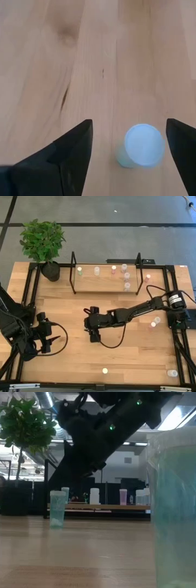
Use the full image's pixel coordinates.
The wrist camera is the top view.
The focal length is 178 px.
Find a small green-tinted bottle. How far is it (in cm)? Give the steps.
Pixel: (143, 146)
Edges: (140, 123), (140, 166)
Apparent size = 166 - 123 = 43 px
Actual size ≈ 2.7 cm
Distance = focal length × actual size / apparent size = 178 × 2.7 / 43 = 11.2 cm
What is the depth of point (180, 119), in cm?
19.1
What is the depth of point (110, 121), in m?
0.18
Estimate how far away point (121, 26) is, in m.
0.24
